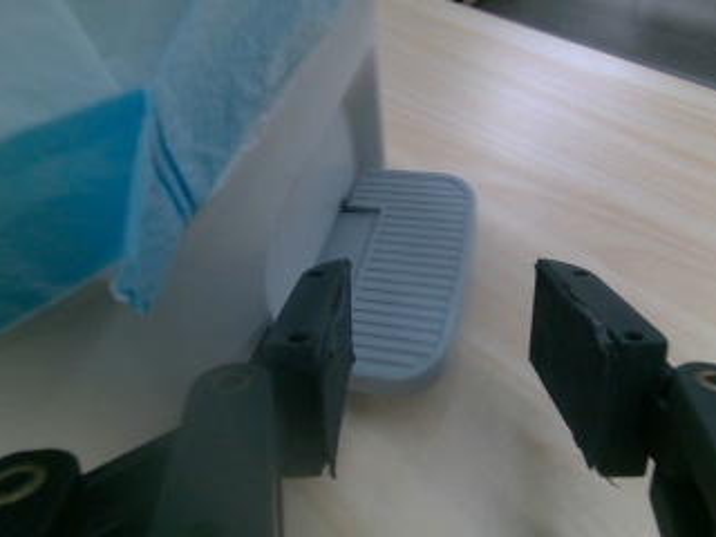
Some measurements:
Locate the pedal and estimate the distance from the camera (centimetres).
(408, 278), 12.7 centimeters
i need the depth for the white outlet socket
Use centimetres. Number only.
Not found.
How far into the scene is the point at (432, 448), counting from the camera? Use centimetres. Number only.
12.9
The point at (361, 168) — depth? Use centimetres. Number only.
15.6
